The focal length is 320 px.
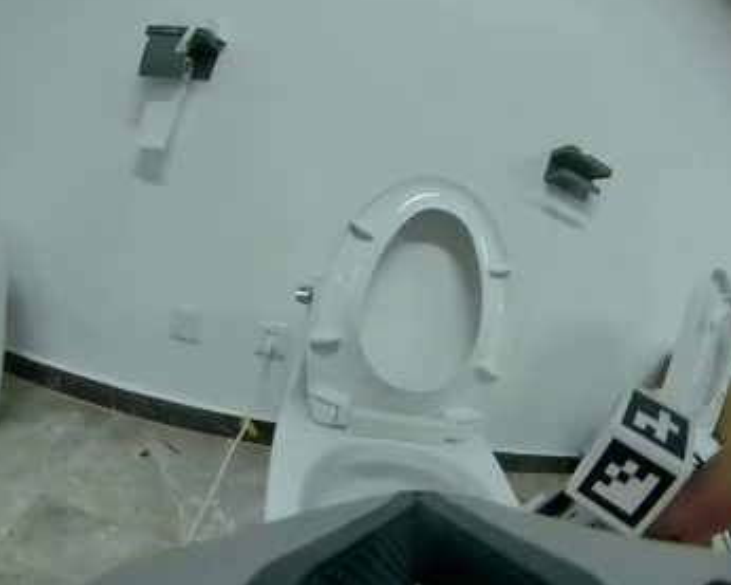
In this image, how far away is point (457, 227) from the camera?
21.71 inches

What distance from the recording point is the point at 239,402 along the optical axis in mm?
926

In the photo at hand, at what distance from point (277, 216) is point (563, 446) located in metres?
1.31

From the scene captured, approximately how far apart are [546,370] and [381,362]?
736 mm

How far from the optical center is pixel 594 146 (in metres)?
0.83

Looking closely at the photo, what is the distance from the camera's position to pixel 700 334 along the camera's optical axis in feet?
2.00

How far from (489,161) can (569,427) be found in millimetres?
1020

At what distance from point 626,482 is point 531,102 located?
1.01m

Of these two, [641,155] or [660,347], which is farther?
[660,347]

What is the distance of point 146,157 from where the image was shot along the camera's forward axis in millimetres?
793

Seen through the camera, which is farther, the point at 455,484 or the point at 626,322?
the point at 626,322

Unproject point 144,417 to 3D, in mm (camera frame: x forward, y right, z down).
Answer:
(911, -730, 376)

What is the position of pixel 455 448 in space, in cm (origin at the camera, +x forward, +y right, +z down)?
(50.3, 15.4, 27.6)

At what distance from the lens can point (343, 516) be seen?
0.08 meters

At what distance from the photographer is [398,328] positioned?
0.57 metres

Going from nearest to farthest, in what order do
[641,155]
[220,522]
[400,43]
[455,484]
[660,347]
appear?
[455,484], [220,522], [400,43], [641,155], [660,347]

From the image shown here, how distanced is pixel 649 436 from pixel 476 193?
31.94 inches

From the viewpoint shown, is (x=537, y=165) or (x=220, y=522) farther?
(x=537, y=165)

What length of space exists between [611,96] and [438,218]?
0.89 meters

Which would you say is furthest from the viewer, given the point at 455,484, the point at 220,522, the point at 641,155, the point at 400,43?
the point at 641,155

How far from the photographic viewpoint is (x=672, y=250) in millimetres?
903

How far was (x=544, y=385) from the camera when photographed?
970 mm

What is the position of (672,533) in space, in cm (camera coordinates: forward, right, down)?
(12.0, 21.0, 16.5)
